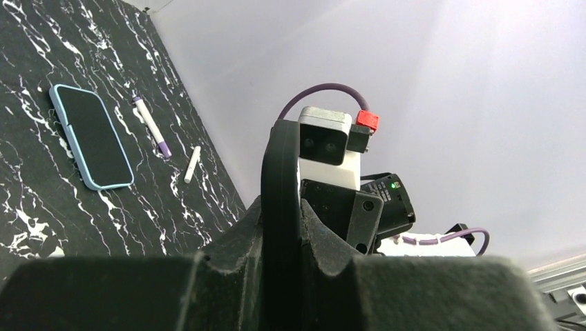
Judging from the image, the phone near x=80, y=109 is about 15.2 cm long.
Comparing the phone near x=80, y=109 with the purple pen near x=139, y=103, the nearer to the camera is the phone.
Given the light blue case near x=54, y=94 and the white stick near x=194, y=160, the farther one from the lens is the white stick.
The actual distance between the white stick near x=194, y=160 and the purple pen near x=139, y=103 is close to 15.7 cm.
